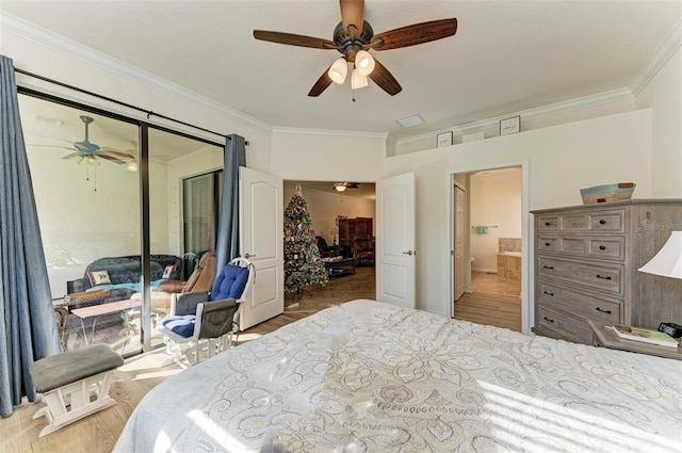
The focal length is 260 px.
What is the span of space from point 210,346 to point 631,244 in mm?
3396

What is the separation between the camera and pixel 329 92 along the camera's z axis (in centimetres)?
293

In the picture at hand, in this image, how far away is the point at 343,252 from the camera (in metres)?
8.13

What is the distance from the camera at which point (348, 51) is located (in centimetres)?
174

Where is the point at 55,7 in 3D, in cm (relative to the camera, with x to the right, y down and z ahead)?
(-199, -153, 182)

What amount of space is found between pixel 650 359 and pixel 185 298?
3.42 m

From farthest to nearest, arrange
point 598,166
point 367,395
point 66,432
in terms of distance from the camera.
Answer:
1. point 598,166
2. point 66,432
3. point 367,395

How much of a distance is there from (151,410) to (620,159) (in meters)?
4.25

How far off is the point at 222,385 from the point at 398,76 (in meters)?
2.91

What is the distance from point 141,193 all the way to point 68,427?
77.1 inches

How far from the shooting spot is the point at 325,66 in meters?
2.49

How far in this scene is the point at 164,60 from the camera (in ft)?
7.83

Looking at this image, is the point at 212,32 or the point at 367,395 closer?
the point at 367,395

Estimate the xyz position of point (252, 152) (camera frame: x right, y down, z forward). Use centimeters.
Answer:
(-126, -104, 370)

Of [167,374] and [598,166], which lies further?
[598,166]

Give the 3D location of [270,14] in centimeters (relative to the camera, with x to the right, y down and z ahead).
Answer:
(-51, -152, 188)

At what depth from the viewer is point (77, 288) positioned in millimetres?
2418

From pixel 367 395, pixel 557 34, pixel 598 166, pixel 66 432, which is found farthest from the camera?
pixel 598 166

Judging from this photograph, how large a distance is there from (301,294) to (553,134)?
15.2ft

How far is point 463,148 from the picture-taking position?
12.0ft

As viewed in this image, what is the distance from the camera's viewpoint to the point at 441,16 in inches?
75.0

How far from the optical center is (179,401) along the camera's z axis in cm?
95

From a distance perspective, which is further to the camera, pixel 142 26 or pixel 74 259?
pixel 74 259
